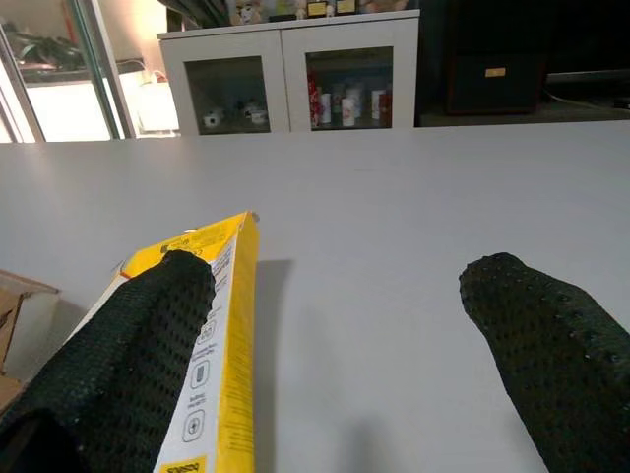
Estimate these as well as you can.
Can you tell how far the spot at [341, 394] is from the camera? 201 mm
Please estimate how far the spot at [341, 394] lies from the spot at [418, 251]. 147 mm
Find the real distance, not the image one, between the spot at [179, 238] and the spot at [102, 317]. 205 mm
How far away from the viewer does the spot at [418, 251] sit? 312 mm
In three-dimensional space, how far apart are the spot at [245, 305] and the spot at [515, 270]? 164 mm
